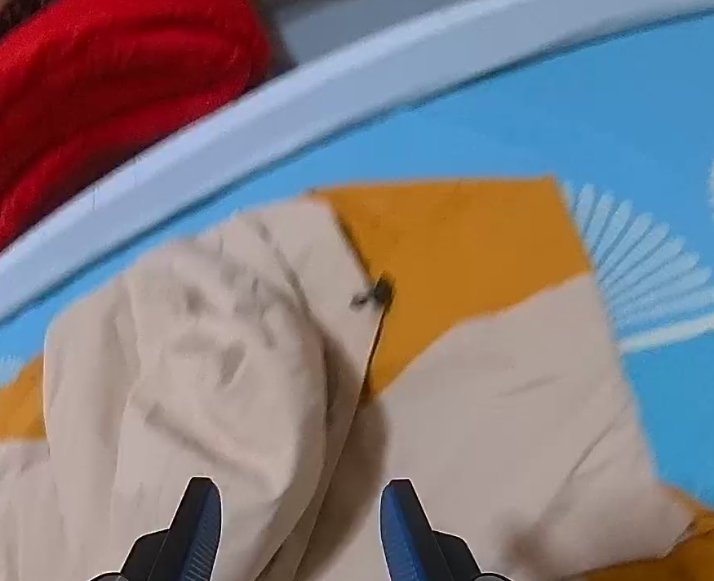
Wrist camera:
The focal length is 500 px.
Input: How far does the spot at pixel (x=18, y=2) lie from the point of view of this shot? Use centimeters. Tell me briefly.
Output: The spot at pixel (x=18, y=2) sits about 49.6 centimetres away.
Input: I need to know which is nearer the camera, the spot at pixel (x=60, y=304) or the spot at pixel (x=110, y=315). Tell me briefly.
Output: It's the spot at pixel (x=110, y=315).
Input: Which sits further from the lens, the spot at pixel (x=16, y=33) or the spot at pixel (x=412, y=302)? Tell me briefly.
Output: Farther: the spot at pixel (x=16, y=33)
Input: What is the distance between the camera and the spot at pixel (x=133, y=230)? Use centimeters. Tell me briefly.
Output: 52.5 centimetres or so.
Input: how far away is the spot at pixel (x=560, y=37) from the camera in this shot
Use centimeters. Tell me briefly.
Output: Maybe 46.5 centimetres.
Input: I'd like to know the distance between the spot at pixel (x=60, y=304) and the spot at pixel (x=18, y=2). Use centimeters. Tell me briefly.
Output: approx 44.3 centimetres
